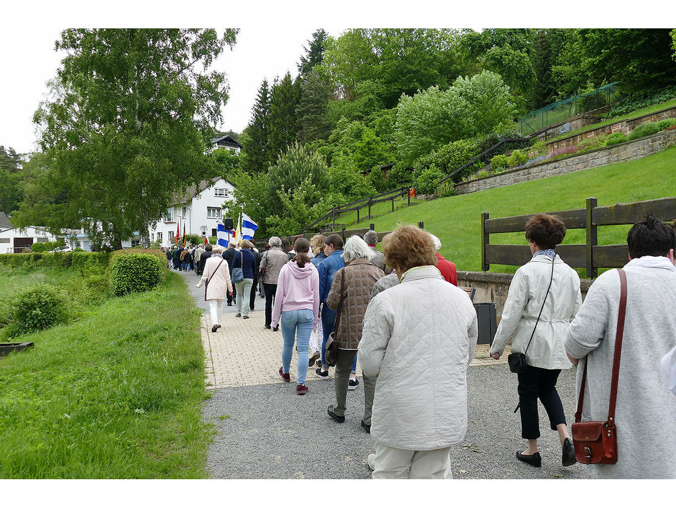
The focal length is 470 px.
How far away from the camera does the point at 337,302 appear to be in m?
4.94

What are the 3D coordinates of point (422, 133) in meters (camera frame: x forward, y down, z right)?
(31.44, -8.07, 5.64)

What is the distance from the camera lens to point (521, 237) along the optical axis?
11.3 meters

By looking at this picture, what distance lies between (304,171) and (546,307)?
2541cm

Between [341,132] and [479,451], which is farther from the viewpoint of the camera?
[341,132]

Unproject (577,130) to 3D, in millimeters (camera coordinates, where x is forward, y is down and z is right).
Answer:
(26672, -7015, 13635)

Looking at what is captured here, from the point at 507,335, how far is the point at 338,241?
9.40 ft

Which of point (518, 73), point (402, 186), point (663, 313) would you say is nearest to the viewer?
point (663, 313)

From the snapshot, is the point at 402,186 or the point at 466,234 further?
the point at 402,186

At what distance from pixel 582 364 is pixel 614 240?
6449 millimetres

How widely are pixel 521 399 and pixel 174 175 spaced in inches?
972

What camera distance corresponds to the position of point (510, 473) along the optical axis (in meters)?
3.68

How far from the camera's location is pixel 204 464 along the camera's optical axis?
12.9 ft

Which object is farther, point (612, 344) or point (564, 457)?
point (564, 457)

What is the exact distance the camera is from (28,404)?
5559 millimetres

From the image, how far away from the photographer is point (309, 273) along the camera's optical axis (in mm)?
6188

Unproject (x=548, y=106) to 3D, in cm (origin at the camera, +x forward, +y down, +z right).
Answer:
(3388, -1061, 1518)

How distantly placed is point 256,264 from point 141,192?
16.2m

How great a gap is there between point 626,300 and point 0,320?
17064 millimetres

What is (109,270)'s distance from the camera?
21375 millimetres

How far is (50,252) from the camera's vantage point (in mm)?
40188

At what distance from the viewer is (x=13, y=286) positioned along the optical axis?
22797 millimetres

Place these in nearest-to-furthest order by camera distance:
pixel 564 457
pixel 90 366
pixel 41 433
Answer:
pixel 564 457 → pixel 41 433 → pixel 90 366
